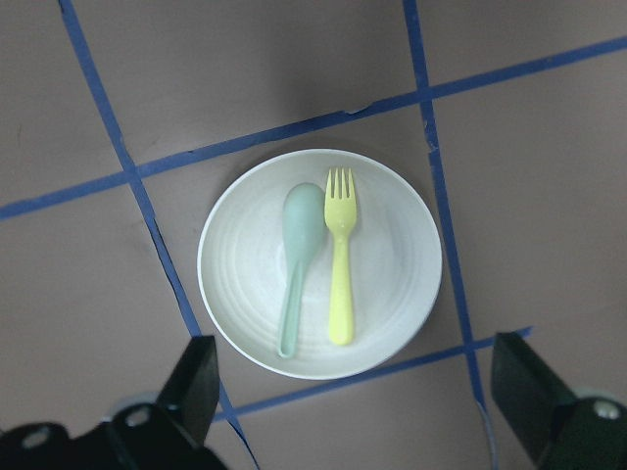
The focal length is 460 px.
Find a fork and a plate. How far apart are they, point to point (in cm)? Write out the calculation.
Fork: at (340, 201), depth ≈ 36.2 cm
Plate: at (395, 239), depth ≈ 39.7 cm
Difference in the image plane ≈ 5.8 cm
Depth difference = 39.7 - 36.2 = 3.5 cm
Total distance = sqrt(difference in the image plane^2 + depth difference^2) = sqrt(5.8^2 + 3.5^2) = 6.8 cm
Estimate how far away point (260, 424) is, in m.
0.448
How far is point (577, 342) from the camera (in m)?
0.443
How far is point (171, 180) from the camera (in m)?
0.366
